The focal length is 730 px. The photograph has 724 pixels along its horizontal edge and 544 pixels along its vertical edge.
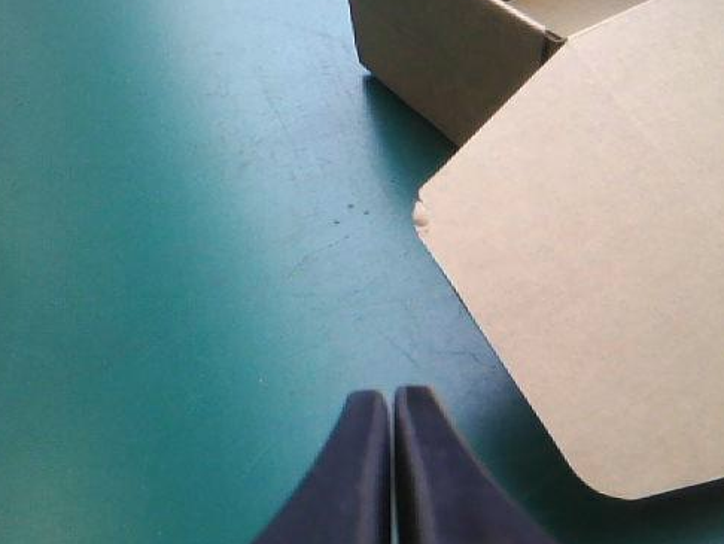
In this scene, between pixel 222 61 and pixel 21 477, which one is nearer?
pixel 21 477

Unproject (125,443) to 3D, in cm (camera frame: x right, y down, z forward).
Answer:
(-9.9, 7.2, 31.6)

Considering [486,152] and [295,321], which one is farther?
[295,321]

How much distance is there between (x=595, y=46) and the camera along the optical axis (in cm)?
25.4

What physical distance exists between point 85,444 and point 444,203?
184 millimetres

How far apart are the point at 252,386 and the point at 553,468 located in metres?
0.13

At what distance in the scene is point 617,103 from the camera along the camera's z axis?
0.803 feet

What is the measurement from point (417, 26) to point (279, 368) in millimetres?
192

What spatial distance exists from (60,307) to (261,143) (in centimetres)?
14.9

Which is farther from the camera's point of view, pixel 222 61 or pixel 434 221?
pixel 222 61

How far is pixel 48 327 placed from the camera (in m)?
0.36

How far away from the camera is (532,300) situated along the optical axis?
23.6 cm

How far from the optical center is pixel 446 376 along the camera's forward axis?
318mm

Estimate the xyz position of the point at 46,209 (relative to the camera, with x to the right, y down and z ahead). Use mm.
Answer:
(-179, -36, 426)

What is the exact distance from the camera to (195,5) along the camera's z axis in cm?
57.0

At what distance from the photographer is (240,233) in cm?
39.4

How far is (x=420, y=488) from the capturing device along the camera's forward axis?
8.7cm

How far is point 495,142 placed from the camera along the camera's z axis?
10.15 inches

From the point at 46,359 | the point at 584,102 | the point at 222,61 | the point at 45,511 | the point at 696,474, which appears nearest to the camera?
the point at 696,474

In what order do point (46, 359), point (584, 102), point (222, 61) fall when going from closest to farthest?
point (584, 102)
point (46, 359)
point (222, 61)

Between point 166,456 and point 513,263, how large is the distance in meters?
0.17

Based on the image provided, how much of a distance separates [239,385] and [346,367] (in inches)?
1.88

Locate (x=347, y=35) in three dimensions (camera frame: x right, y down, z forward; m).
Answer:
(-0.010, -0.167, 0.516)
